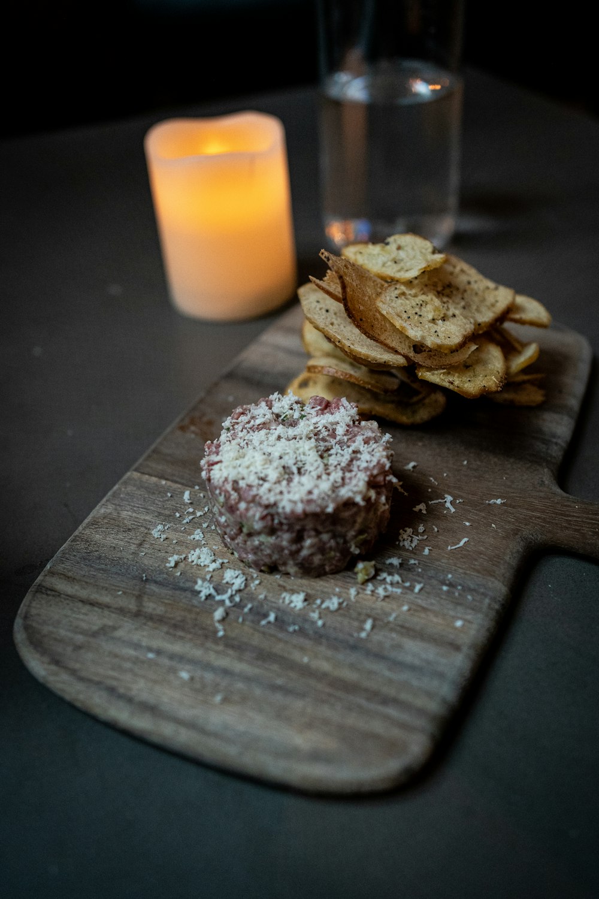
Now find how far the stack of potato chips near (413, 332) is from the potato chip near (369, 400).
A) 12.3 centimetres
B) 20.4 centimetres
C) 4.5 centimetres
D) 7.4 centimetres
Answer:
C
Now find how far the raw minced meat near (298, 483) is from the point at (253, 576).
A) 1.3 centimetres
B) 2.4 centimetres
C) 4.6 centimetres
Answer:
C
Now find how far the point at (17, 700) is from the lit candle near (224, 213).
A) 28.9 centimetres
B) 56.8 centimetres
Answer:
A
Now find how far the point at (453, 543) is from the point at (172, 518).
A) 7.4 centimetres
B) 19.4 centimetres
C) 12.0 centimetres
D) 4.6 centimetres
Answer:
C
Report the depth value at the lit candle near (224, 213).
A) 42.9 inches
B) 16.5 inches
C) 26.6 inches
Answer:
C
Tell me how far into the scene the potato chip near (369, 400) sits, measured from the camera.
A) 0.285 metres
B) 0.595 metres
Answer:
B
